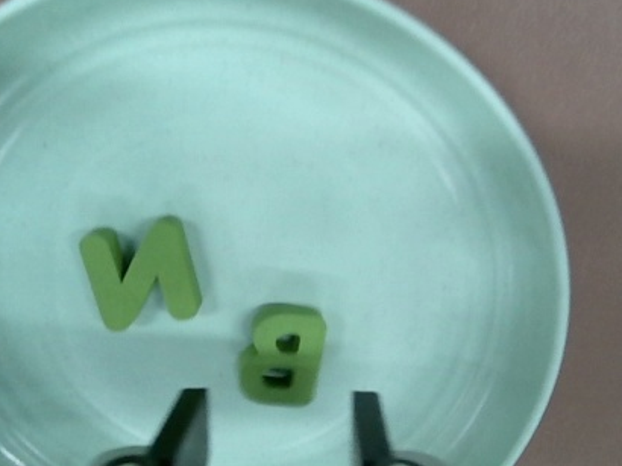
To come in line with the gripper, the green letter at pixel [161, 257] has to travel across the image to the right.
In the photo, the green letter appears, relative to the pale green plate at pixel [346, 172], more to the left.
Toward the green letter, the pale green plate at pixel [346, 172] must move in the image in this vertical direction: down.
